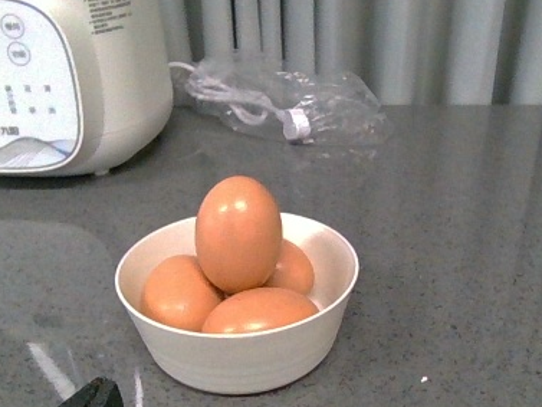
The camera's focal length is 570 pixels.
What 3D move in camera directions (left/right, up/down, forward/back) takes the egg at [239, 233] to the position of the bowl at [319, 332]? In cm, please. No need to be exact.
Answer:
4 to the right, 4 down, 0 back
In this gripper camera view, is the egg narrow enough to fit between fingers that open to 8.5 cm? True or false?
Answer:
true
